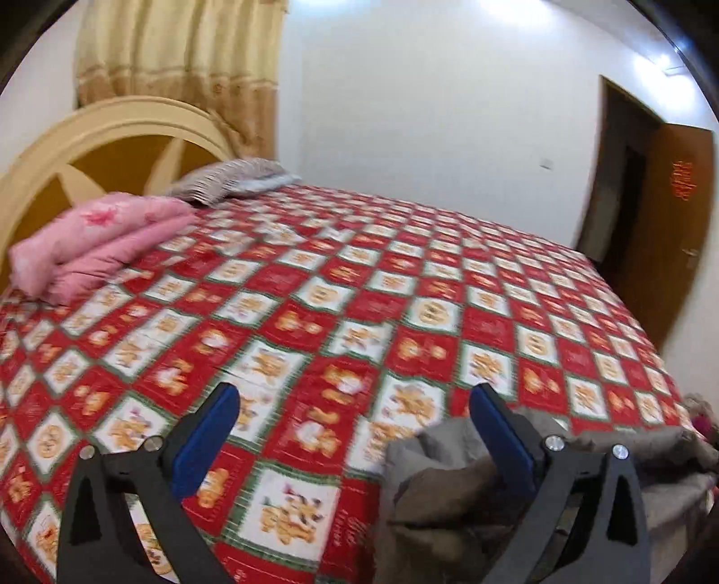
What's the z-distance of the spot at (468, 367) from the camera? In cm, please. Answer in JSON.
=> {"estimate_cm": 35}
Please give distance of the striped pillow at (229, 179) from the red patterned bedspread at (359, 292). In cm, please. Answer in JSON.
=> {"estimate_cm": 94}
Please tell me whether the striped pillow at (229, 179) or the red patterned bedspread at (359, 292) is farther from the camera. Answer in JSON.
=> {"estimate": "striped pillow"}
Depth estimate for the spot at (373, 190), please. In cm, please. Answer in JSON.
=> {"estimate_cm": 211}
